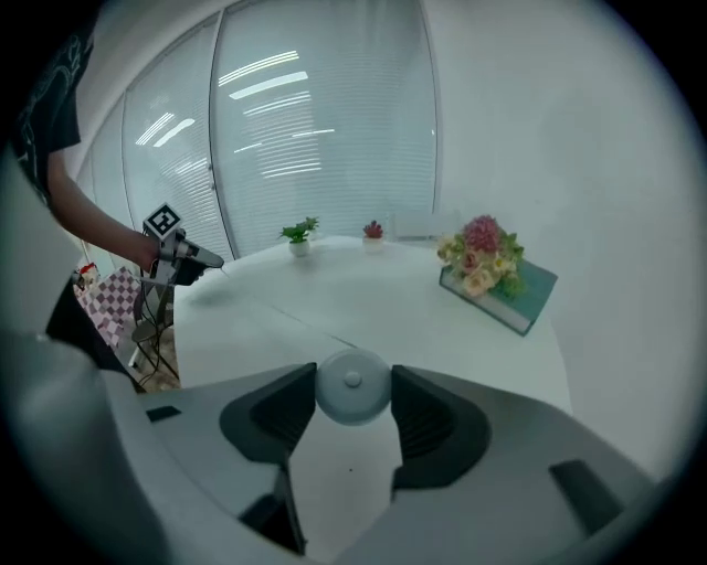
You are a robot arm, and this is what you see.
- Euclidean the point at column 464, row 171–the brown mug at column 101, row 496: Not in frame
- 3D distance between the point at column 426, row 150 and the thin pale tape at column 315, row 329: 84.9 centimeters
